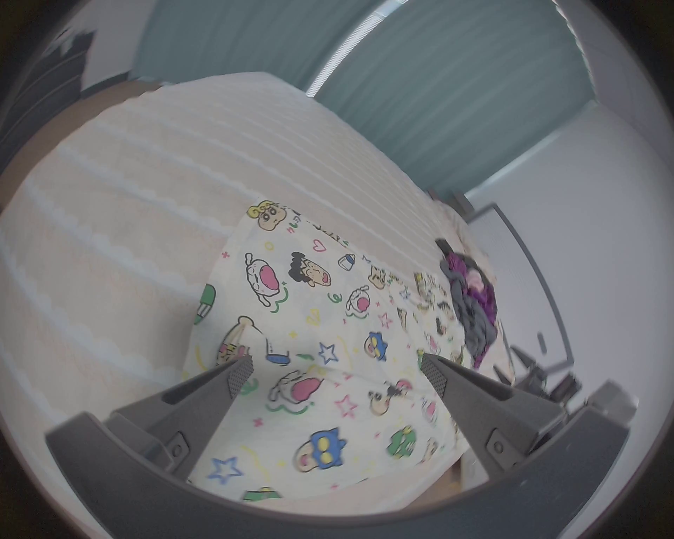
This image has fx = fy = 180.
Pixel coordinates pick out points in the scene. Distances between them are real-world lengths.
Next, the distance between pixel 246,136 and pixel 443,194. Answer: Just about 195.0 cm.
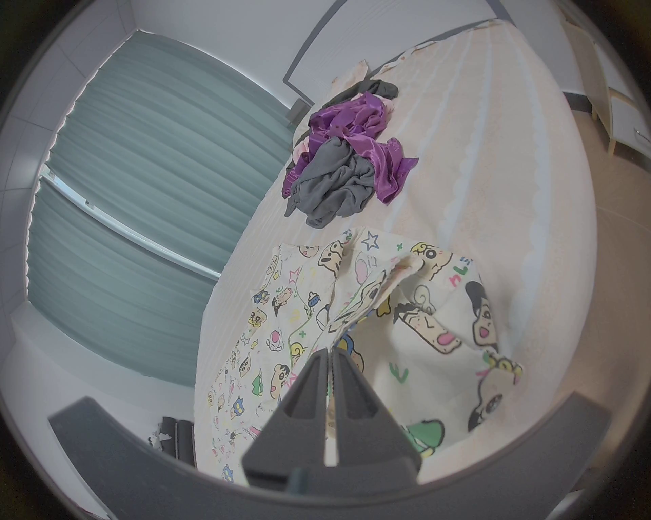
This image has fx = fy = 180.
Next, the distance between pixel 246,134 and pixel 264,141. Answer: Just about 17.3 cm.
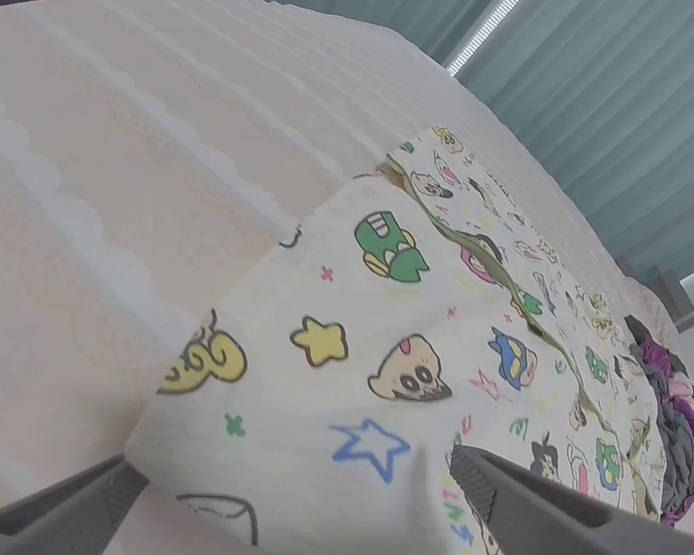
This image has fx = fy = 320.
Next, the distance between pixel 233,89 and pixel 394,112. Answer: Just about 22.2 cm.
